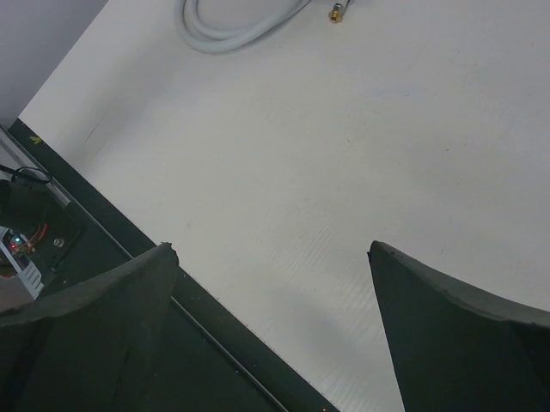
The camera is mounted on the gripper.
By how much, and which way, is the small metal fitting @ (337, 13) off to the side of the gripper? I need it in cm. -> The left-right offset of the small metal fitting @ (337, 13) with respect to the end effector is 7.7 cm right.
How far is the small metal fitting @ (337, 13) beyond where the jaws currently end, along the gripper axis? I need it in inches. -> The gripper's remaining advance to be level with the small metal fitting @ (337, 13) is 14.6 in.
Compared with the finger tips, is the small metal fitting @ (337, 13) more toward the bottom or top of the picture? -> The small metal fitting @ (337, 13) is nearer the top of the picture than the finger tips.
